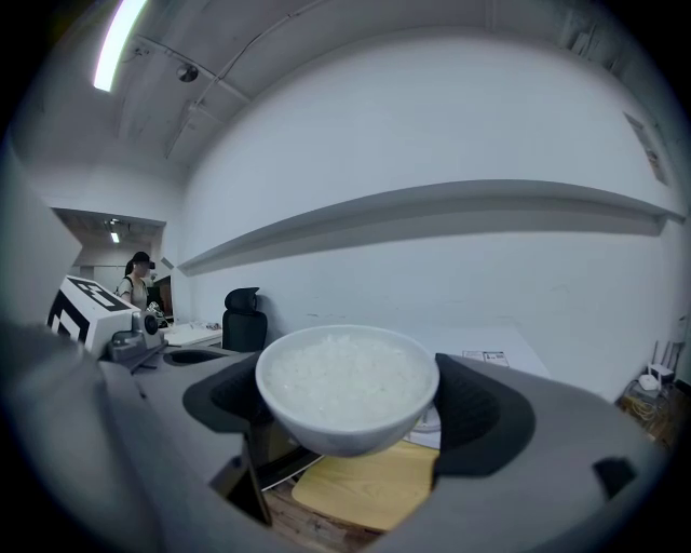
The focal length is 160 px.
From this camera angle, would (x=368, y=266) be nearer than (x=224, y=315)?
Yes

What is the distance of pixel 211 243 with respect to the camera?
115.7 cm

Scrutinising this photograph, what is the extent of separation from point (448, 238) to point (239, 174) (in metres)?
1.482

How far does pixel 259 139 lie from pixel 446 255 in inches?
58.46

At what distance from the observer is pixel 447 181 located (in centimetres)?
48.7

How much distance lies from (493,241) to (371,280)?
1.901ft

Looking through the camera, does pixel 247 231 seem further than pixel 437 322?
Yes

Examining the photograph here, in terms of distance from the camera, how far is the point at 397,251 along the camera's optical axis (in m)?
0.723

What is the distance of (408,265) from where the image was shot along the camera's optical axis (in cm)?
70.2

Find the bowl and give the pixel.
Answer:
(348,390)

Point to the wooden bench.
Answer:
(373, 487)

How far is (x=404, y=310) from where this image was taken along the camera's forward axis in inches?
27.56

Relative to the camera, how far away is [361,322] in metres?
0.780

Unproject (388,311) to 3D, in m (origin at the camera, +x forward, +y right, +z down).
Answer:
(0.729, 0.194, 0.166)

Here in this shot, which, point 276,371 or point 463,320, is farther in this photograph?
point 463,320

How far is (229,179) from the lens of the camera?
108.7 centimetres

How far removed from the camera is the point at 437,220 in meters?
0.652

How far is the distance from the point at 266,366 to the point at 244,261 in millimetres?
1370

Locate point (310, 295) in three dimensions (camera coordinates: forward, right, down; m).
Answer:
(0.909, -0.202, 0.112)
